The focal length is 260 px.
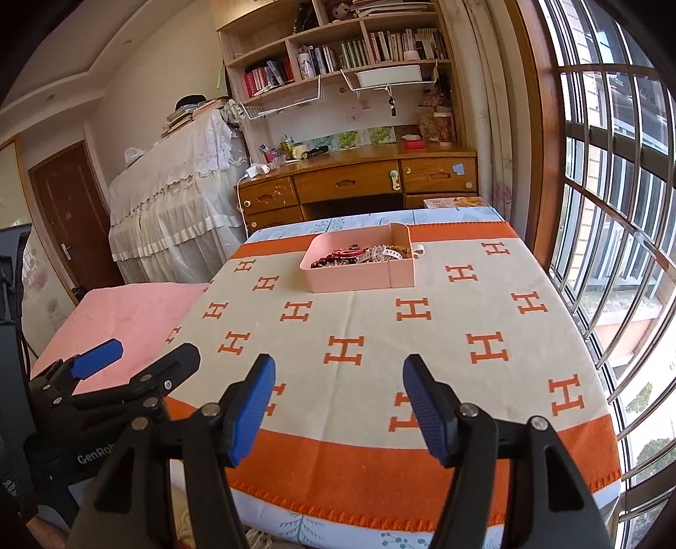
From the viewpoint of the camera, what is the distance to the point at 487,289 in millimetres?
337

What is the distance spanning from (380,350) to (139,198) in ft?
6.632

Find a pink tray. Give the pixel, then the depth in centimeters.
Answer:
[351, 281], 39.4 centimeters

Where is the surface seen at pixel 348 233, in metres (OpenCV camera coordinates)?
(0.018, -0.110, 0.483)

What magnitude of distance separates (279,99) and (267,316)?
4.988 ft

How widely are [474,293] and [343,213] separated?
1.063m

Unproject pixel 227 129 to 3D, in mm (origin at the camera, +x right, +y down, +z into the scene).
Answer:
(-636, -917, 1160)

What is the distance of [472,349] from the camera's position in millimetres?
267

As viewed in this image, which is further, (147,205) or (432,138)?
(147,205)

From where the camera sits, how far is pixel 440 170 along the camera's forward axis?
946mm

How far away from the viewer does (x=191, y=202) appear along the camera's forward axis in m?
1.212

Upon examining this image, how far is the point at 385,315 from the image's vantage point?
0.346 metres

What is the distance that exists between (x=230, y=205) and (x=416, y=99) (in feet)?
4.102

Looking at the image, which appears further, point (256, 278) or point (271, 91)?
point (271, 91)

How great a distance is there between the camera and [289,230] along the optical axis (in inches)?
26.52

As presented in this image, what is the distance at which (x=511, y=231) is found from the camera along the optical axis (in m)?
0.443

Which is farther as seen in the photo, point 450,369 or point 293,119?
point 293,119

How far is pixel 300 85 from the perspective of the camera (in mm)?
1038
